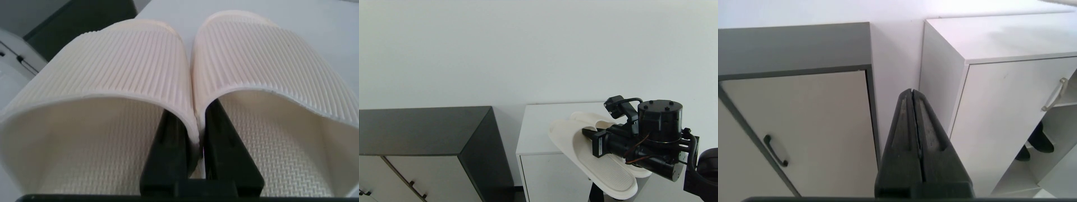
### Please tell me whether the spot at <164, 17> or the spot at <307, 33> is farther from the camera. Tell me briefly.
The spot at <164, 17> is the more distant one.

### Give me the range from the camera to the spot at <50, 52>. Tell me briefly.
Depth: 43.4 cm.

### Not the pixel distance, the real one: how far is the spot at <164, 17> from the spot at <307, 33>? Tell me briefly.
approx 27.5 cm

